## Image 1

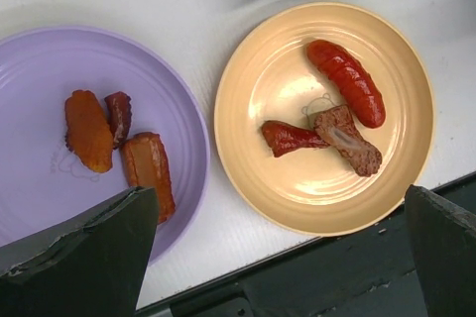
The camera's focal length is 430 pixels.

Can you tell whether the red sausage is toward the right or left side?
right
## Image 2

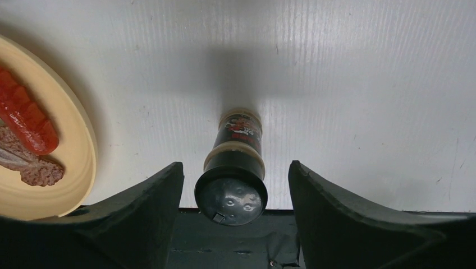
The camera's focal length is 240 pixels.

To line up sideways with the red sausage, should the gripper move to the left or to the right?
left
